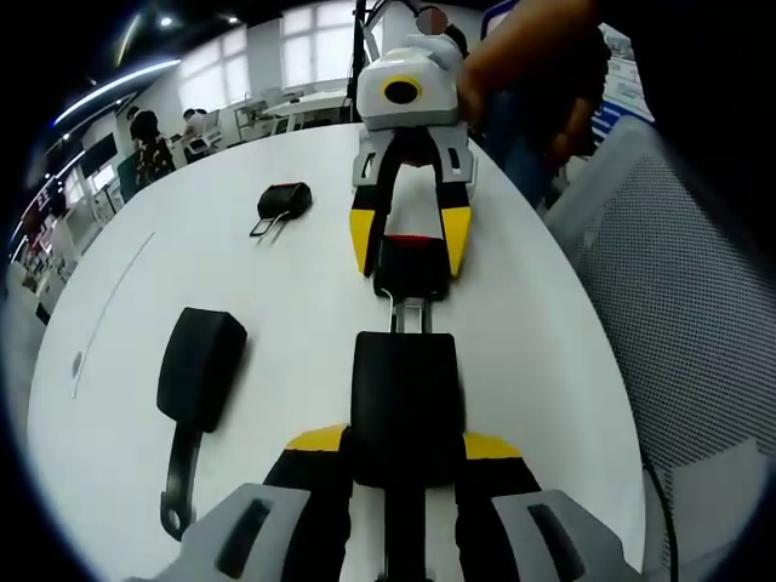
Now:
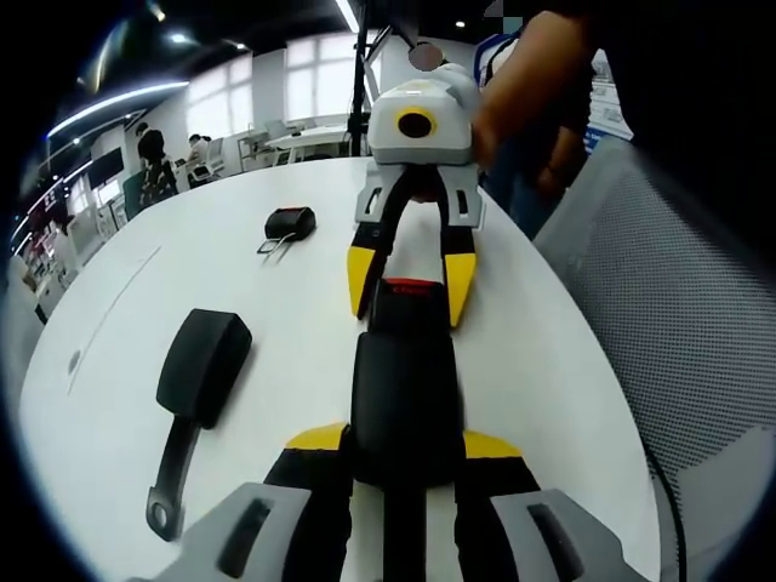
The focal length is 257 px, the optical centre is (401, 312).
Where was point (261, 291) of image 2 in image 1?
[255, 278]
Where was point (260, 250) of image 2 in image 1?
[252, 232]
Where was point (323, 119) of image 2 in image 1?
[322, 84]
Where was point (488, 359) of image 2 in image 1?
[492, 353]
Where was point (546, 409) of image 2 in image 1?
[549, 408]
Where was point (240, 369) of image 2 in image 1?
[237, 366]
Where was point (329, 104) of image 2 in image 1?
[328, 70]
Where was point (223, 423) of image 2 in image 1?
[224, 424]
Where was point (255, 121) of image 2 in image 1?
[252, 90]
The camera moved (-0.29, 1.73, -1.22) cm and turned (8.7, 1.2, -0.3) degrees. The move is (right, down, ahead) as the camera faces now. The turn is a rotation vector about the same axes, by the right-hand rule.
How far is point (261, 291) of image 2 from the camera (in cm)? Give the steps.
In image 1: (255, 278)
Lens distortion: too large to triangulate
Depth by eye ≈ 19.8 cm
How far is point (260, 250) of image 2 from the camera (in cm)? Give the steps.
In image 1: (252, 232)
Lens distortion: too large to triangulate
Depth by eye ≈ 23.6 cm
